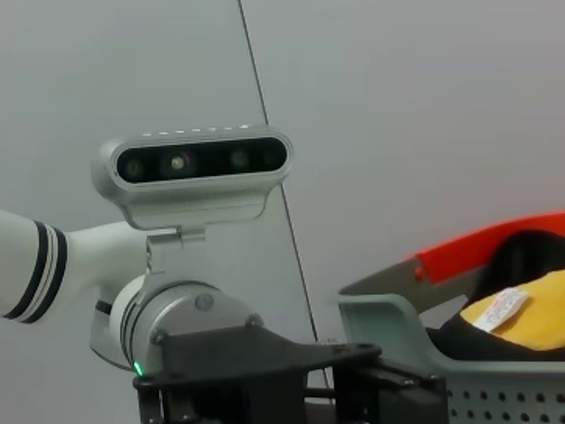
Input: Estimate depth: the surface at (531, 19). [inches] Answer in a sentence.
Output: Relative to the camera, the surface at (531, 19) sits at a depth of 29.4in.
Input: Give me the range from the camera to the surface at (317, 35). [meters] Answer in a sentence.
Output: The z-distance from the camera to the surface at (317, 35) is 0.729m.
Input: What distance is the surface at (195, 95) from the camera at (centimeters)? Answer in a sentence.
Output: From where the picture was taken, the surface at (195, 95) is about 72.3cm away.
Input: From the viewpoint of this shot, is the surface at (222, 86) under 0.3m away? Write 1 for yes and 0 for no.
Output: 0
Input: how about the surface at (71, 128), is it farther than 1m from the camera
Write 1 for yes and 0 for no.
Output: 0
